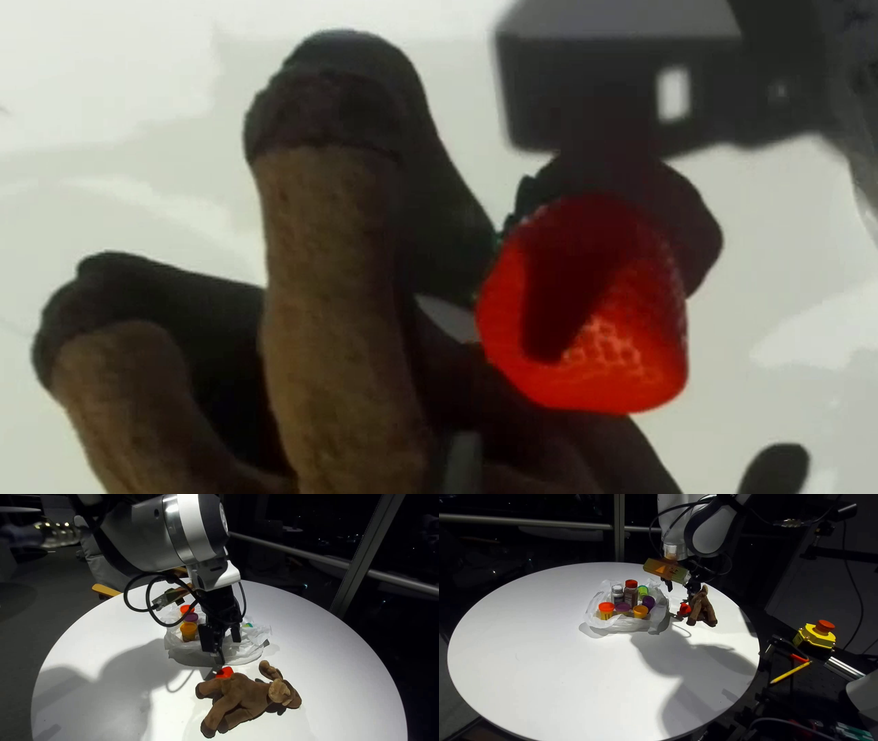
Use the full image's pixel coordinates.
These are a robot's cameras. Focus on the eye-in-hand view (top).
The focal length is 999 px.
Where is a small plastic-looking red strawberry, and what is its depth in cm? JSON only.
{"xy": [604, 313], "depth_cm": 19.0}
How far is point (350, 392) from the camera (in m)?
0.18
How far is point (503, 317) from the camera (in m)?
0.20
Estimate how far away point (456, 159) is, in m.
0.21
